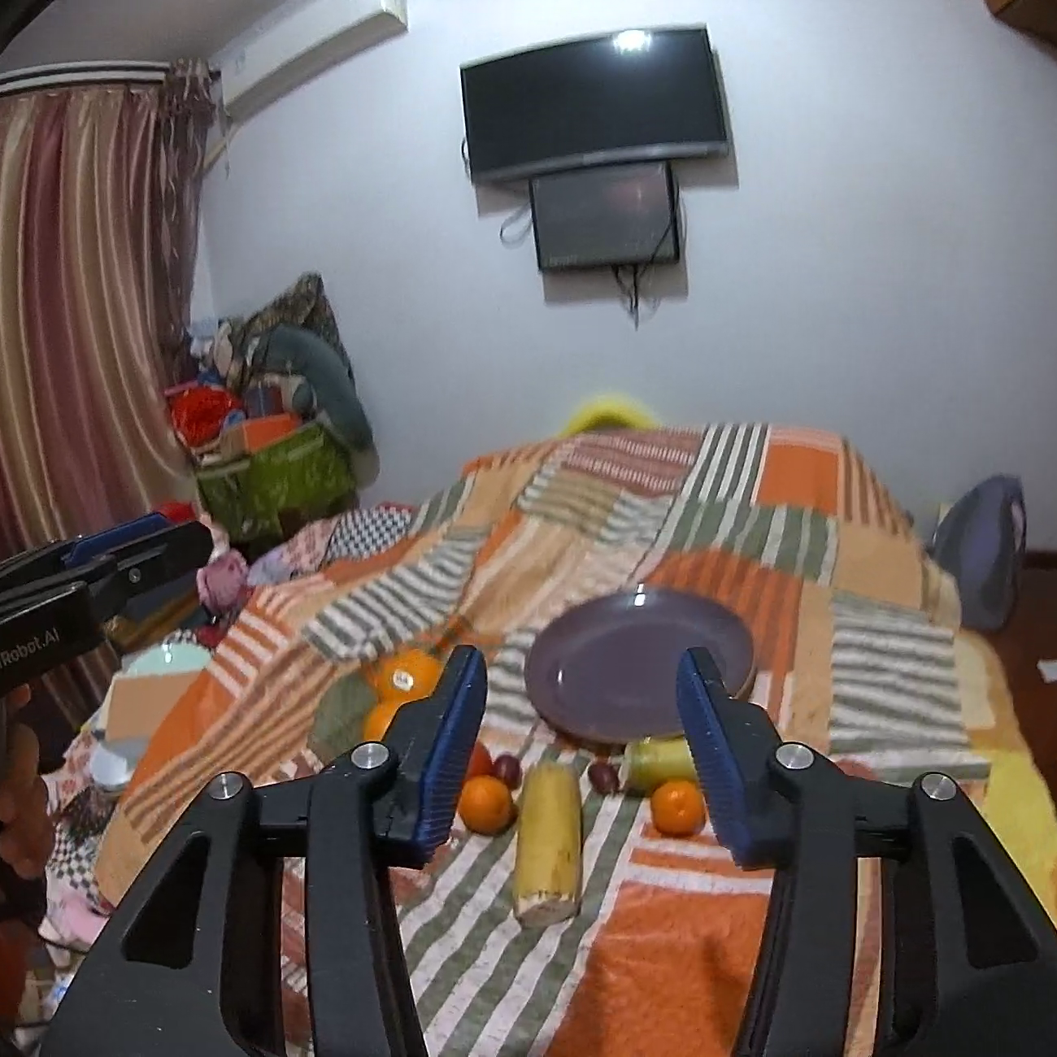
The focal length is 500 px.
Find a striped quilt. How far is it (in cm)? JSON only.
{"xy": [775, 523], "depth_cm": 56.2}
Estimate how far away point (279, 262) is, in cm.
144.5
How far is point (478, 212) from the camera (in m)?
1.26
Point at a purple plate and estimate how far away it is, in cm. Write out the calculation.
Position in the image: (602, 666)
Edges: (526, 682), (752, 647)
Span in the image = sqrt((752 - 526)^2 + (682 - 647)^2) = 229 px
True span ≈ 18.9 cm
Distance = focal length * true span / span in the image = 500 * 18.9 / 229 = 41.3 cm
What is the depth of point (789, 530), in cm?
55.1
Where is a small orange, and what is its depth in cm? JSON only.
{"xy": [675, 805], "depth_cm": 26.7}
